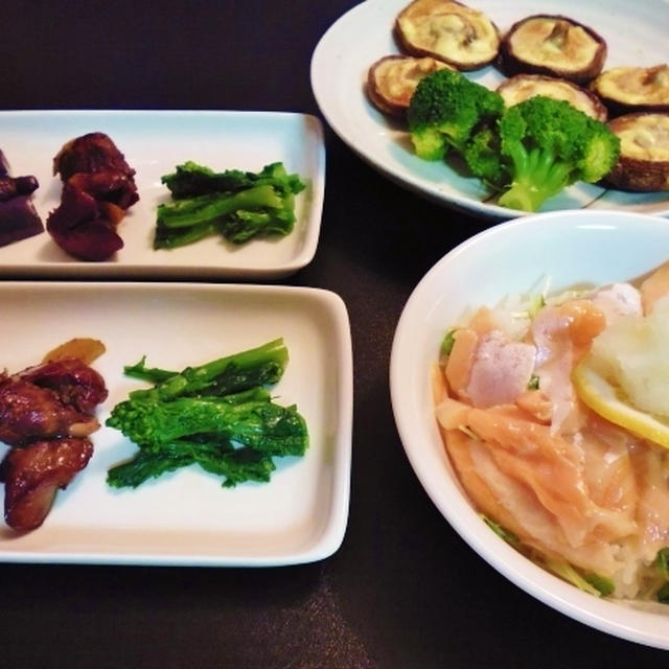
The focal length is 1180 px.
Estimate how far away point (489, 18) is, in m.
0.624
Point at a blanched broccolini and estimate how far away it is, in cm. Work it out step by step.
Position in the image: (210, 418)
Edges: (110, 427), (294, 406)
Span in pixels = √((294 − 110)² + (427 − 406)²) = 185 px
Real span ≈ 7.1 cm
Distance from the camera = focal length × real span / span in pixels = 1180 × 7.1 / 185 = 45.3 cm
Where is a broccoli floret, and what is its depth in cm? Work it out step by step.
Position in the image: (551, 151)
Edges: (506, 166), (609, 130)
Span in pixels = √((609 − 506)² + (166 − 130)²) = 109 px
Real span ≈ 4.8 cm
Distance from the camera = focal length × real span / span in pixels = 1180 × 4.8 / 109 = 52.0 cm
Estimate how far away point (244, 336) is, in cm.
48.8
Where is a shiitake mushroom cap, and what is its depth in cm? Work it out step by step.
Position in the image: (553, 91)
Edges: (500, 84), (605, 107)
Span in pixels = √((605 − 500)² + (107 − 84)²) = 107 px
Real span ≈ 5.2 cm
Distance from the camera = focal length × real span / span in pixels = 1180 × 5.2 / 107 = 57.3 cm
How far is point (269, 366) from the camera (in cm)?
47.3
